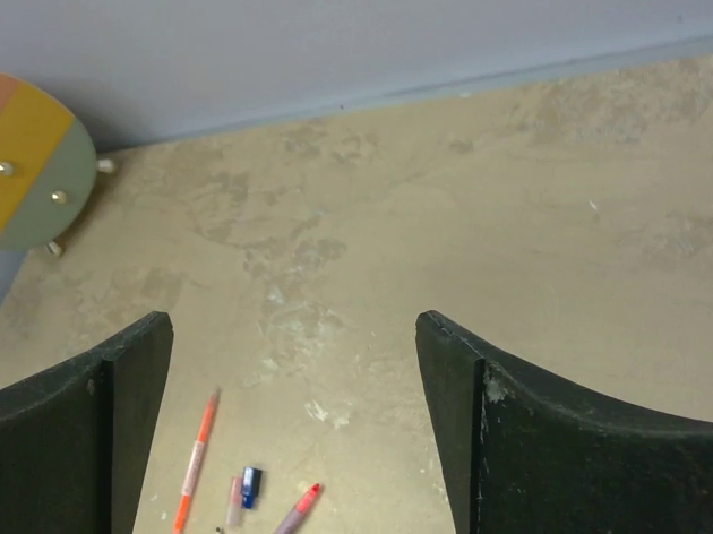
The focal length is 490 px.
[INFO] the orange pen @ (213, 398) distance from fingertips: 367 millimetres
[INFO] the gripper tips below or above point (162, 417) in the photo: above
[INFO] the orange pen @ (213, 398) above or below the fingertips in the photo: below
